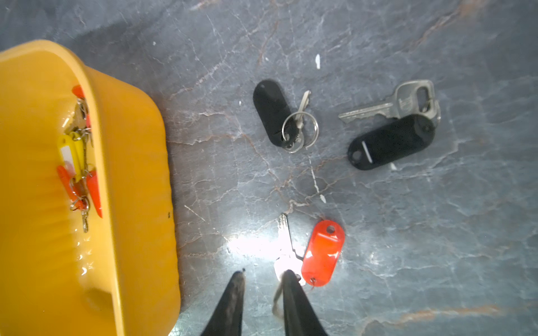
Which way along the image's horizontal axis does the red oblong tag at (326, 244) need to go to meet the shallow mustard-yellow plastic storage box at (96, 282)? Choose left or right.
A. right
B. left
B
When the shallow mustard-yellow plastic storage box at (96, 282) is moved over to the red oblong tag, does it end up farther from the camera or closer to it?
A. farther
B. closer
B
